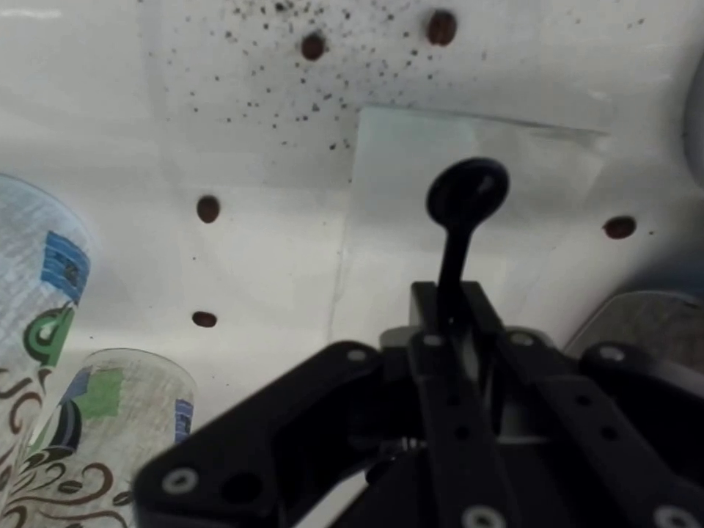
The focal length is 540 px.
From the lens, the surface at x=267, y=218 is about 20 centimeters away.
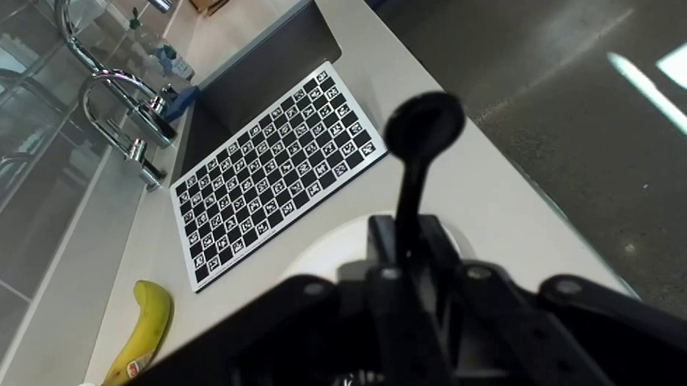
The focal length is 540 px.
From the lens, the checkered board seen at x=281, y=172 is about 69 centimeters away.
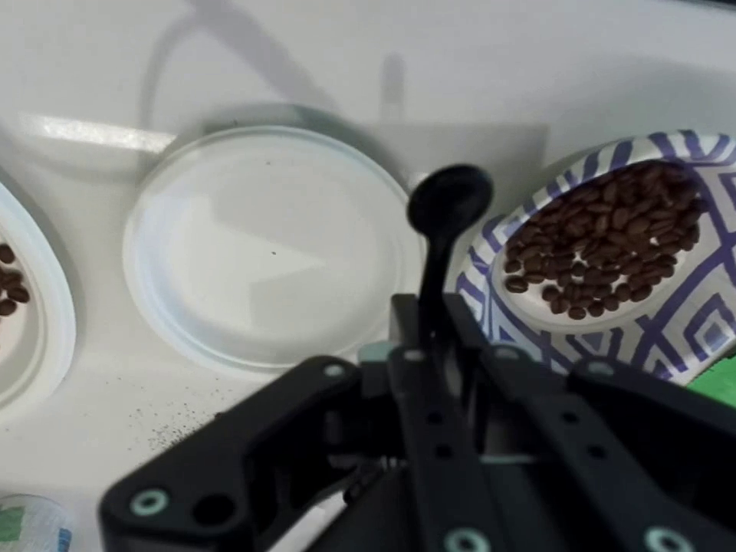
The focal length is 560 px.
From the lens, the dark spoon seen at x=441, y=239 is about 15 centimeters away.
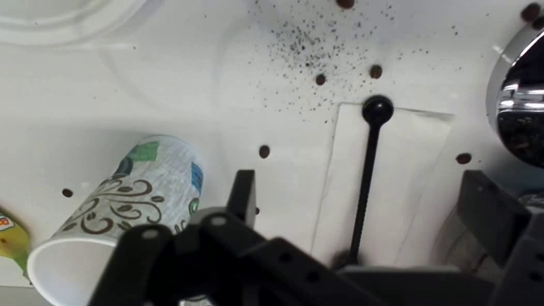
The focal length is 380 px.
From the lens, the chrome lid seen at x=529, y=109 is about 24 centimeters away.
